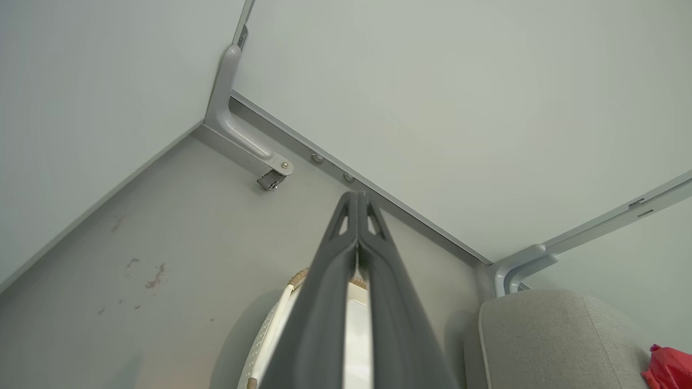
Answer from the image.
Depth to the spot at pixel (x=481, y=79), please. 0.512 metres
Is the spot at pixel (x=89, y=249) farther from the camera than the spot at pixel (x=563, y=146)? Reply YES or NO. NO
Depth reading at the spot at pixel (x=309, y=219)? 0.660 metres
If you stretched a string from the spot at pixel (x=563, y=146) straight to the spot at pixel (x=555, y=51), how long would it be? 0.216 metres
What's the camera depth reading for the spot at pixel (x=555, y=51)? 0.453 metres
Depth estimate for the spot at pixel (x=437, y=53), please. 0.496 metres
